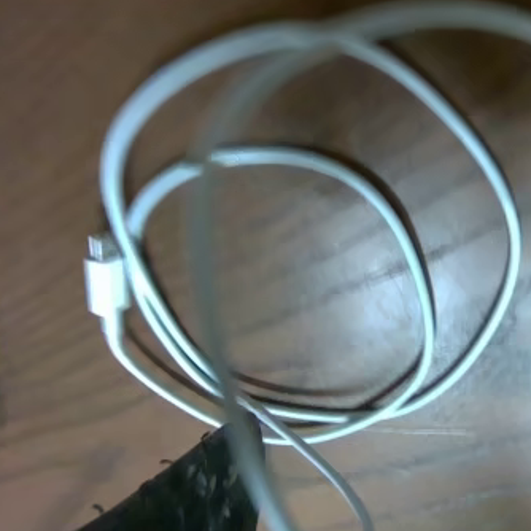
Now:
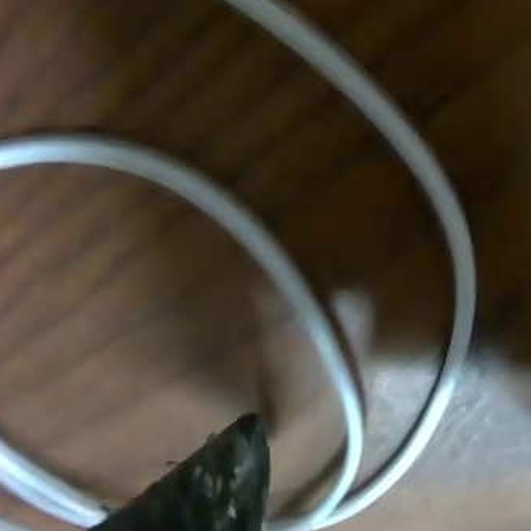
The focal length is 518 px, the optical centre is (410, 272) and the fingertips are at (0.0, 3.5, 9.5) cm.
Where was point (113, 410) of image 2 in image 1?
[265, 324]
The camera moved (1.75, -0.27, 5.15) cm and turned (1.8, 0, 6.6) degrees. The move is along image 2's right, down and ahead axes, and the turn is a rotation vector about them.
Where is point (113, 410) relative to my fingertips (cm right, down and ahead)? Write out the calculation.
Same point in image 1: (265, 324)
Lens distortion: small
Without the rotation = (265, 324) rotated by (-1.8, 0, -6.6) degrees = (272, 357)
Disparity in x = 272 - 113 = 159 px
Pixels from centre = 272 - 410 = -138 px
Depth = (focal length * move right - pixels from centre * move ahead) / disparity = (518 * 1.75 - (-138) * 5.15) / 159 = (906.5 - (-710.7)) / 159 = 1617.2 / 159 = 10.2 cm
Right of the camera = (x - centre x) * depth / focal length = (113 - 410) * 10.2 / 518 = -5.8 cm
Down from the camera = (y - centre y) * depth / focal length = (410 - 272) * 10.2 / 518 = 2.7 cm
From the fingertips = (right, down, depth) - fingertips = (-5.8, 2.7, 10.2) - (0.0, 3.5, 9.5) = (-5.8, -0.8, 0.7) cm
If I closed now, would that point be between the fingertips? no
